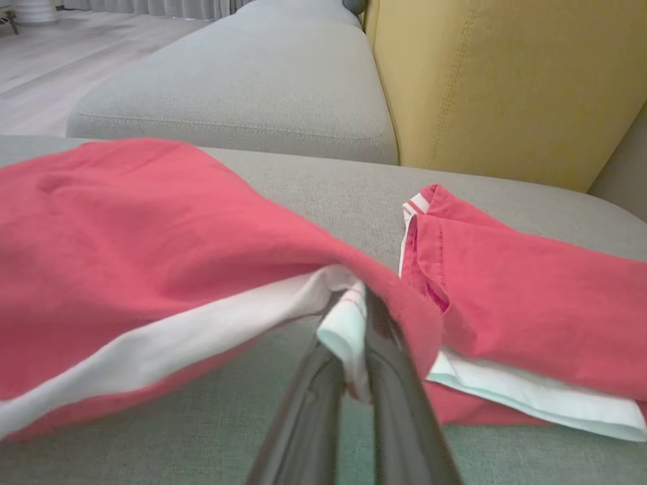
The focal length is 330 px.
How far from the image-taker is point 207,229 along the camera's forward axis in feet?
0.356

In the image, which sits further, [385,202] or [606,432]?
[385,202]

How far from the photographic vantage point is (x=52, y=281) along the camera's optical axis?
0.371 ft

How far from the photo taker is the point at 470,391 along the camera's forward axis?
0.497ft

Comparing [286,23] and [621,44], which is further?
[286,23]

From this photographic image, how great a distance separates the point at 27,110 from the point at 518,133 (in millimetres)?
1775

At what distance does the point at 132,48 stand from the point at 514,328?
278.0 centimetres

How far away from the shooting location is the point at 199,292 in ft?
0.355

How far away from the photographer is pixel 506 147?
0.475 meters

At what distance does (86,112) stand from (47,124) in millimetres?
1014

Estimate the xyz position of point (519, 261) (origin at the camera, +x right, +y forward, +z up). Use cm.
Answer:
(12.8, 20.4, -1.2)

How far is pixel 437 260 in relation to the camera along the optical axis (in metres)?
0.201

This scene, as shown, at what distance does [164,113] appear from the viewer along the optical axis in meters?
0.557

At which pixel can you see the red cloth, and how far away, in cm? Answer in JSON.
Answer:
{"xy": [91, 255], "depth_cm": 11.9}

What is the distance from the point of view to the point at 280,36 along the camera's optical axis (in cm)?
96.2

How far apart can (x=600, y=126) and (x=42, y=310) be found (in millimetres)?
616

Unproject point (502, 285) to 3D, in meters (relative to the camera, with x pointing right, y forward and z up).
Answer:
(0.106, 0.187, -0.025)

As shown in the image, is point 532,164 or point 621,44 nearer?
point 621,44

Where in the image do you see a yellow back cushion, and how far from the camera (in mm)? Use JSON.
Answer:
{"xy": [514, 74], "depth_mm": 416}
